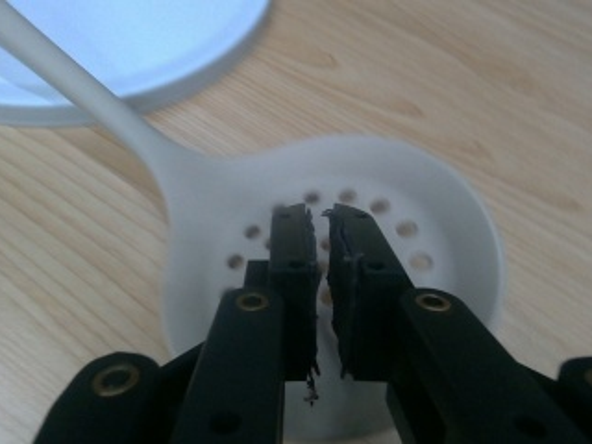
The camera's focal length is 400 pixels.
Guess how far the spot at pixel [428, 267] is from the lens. roughly 16.3 centimeters
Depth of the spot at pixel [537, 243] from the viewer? roughly 18.0 centimeters
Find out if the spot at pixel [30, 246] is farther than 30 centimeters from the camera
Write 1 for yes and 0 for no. 0
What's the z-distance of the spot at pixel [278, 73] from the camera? roughly 19.7 centimeters
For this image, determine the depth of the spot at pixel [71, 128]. roughly 16.3 centimeters
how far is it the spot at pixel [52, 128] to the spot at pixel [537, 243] roughly 21.3 centimeters
